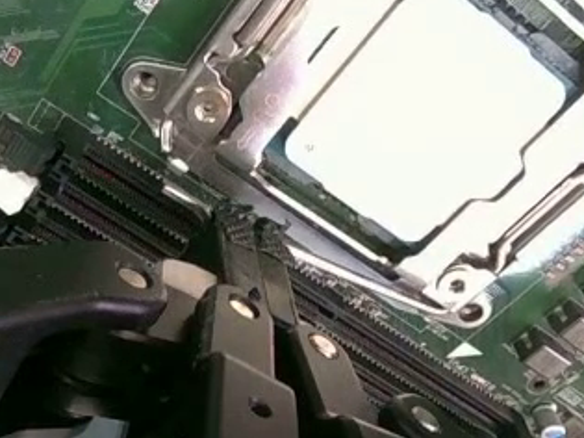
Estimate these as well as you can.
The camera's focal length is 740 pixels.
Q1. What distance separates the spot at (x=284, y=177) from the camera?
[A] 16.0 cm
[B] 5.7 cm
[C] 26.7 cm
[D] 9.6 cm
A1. [A]

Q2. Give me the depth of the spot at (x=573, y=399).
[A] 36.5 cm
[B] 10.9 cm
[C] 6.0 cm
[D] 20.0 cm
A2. [D]

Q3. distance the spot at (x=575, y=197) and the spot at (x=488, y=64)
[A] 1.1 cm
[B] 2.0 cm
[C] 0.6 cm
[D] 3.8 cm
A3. [D]

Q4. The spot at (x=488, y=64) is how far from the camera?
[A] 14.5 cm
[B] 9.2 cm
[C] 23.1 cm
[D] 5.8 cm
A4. [A]

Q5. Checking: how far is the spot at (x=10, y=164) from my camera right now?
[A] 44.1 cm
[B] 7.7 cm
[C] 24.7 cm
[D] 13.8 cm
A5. [D]

